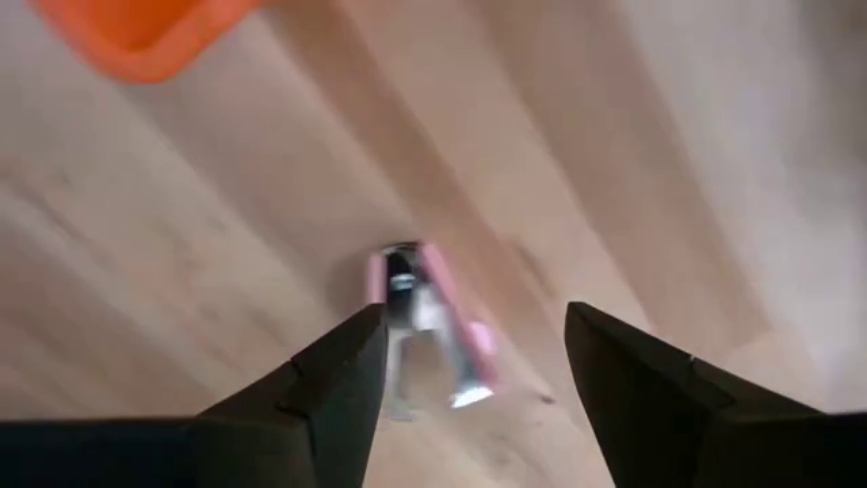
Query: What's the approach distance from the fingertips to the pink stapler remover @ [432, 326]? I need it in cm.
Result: 2.1 cm
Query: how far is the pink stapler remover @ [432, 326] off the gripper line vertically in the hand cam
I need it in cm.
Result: 1.4 cm down
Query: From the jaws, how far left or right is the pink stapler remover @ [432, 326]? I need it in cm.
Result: 1.3 cm to the left
